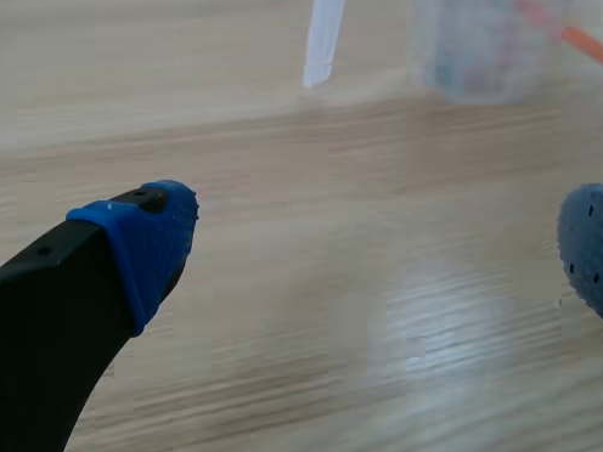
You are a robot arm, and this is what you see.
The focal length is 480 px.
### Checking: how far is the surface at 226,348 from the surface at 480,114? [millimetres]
Approx. 180 mm.

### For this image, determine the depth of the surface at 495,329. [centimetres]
Approx. 15.2 cm.

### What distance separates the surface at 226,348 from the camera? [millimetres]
Approx. 153 mm.

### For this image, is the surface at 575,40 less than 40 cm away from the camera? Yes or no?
Yes.

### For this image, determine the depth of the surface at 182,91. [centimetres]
Approx. 27.8 cm.

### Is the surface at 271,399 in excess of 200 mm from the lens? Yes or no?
No.

